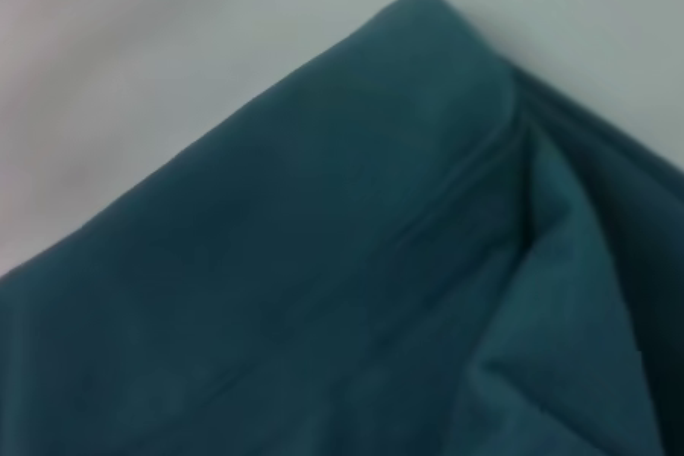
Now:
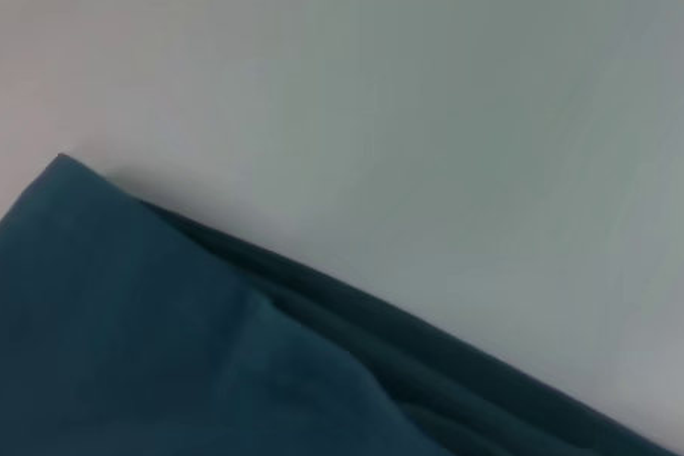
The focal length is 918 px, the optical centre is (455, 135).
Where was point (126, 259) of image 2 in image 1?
[478, 87]
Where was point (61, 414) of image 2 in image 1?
[414, 207]
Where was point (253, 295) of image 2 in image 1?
[591, 140]
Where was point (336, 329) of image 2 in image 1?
[669, 184]
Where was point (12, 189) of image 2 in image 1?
[372, 13]
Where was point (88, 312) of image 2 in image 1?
[442, 127]
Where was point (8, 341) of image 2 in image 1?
[369, 138]
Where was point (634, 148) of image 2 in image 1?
out of view
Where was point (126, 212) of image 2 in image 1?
[479, 47]
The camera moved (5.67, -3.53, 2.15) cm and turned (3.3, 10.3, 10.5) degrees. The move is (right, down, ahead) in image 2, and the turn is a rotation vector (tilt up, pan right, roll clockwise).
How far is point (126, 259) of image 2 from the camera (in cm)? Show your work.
In image 1: (478, 87)
Lens distortion: small
Corrected for the turn = (478, 87) rotated by (-3.3, -10.3, -10.5) degrees = (308, 151)
Parallax in x = 308 − 126 = 182 px
Pixels from centre = 308 − 455 = -147 px
Depth = (focal length × move right − pixels from centre × move ahead) / parallax = (918 × 5.67 − (-147) × 2.15) / 182 = (5205.06 − (-316.05)) / 182 = 5521.11 / 182 = 30.3 cm
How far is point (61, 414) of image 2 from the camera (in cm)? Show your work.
In image 1: (414, 207)
Lens distortion: small
Corrected for the turn = (414, 207) rotated by (-3.3, -10.3, -10.5) degrees = (265, 285)
Parallax in x = 265 − 61 = 204 px
Pixels from centre = 265 − 455 = -190 px
Depth = (focal length × move right − pixels from centre × move ahead) / parallax = (918 × 5.67 − (-190) × 2.15) / 204 = (5205.06 − (-408.5)) / 204 = 5613.56 / 204 = 27.5 cm
